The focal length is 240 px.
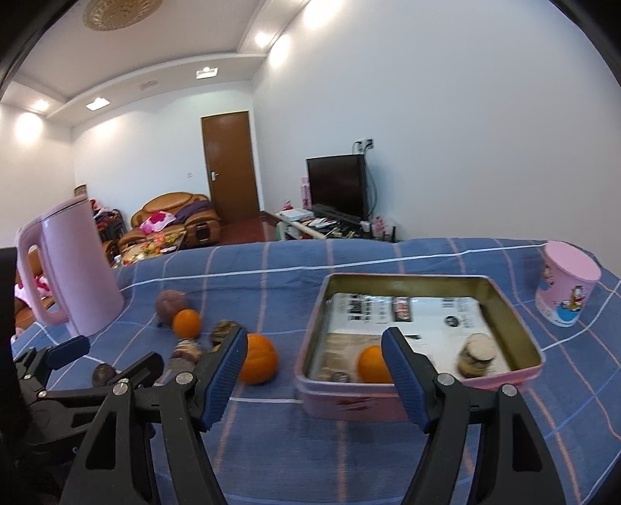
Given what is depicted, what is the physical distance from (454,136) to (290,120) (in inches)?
84.47

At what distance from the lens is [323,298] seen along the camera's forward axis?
0.241 meters

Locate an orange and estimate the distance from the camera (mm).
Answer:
(370, 363), 176 mm

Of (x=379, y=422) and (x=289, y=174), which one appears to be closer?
(x=379, y=422)

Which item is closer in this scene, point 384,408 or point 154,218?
point 384,408

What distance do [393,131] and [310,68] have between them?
1341 millimetres

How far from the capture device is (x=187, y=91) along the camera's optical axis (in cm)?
298.3

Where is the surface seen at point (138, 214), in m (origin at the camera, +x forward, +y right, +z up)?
(3.044, -2.827, 0.867)

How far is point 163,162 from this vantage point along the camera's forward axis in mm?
3269

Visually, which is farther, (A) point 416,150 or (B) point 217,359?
(A) point 416,150

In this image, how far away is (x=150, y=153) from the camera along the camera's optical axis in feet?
10.113

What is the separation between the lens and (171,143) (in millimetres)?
3224

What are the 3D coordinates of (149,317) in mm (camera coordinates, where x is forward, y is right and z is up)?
(298, -250, -77)

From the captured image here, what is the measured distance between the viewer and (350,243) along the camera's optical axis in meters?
0.329

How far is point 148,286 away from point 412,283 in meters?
0.409

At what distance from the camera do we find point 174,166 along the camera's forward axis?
3378 mm

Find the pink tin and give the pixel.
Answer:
(516, 322)

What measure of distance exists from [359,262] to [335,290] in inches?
2.08

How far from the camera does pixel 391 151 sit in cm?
132.4
